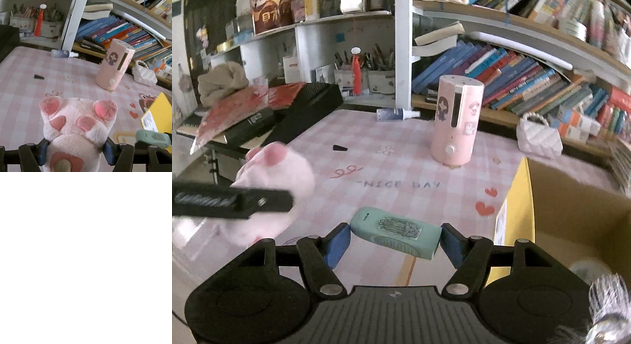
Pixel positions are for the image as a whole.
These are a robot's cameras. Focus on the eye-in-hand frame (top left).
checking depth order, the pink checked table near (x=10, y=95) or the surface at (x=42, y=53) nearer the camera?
the pink checked table near (x=10, y=95)

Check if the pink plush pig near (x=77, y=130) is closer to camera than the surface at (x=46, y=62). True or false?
true

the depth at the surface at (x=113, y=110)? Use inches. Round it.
5 in

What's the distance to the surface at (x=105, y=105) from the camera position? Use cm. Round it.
13 cm

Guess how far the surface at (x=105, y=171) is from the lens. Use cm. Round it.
24 cm

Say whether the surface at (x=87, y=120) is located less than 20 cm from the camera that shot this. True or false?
true

